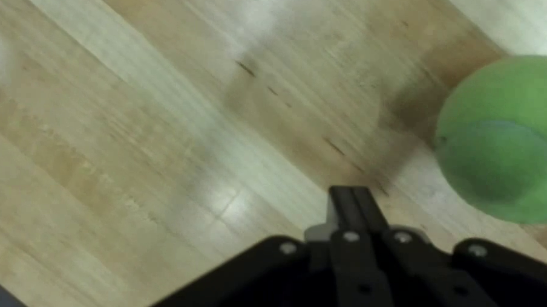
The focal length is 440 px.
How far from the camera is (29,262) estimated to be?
0.29m

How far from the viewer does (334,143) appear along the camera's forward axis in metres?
0.23

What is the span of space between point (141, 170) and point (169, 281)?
0.07 m

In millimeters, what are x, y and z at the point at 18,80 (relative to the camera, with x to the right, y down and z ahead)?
(-145, -41, 255)

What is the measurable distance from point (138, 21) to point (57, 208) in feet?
0.42

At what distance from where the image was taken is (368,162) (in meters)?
0.23

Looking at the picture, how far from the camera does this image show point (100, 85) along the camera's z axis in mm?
246

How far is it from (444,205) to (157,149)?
0.516 ft

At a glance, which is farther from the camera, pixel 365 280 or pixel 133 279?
pixel 133 279

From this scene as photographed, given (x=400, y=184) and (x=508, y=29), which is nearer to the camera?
(x=508, y=29)

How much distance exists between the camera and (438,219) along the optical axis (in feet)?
0.76

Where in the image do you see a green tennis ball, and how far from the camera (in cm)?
(533, 140), 14.4 cm

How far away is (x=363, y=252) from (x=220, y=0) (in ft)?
0.51

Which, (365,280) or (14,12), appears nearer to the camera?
(365,280)

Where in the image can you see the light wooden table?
(67, 135)

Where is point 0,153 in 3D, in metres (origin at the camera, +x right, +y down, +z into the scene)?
(-0.166, 0.000, 0.270)

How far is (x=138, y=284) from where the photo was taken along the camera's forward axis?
10.95 inches

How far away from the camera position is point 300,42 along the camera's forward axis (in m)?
0.22

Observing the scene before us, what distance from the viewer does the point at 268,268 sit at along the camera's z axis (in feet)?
0.36
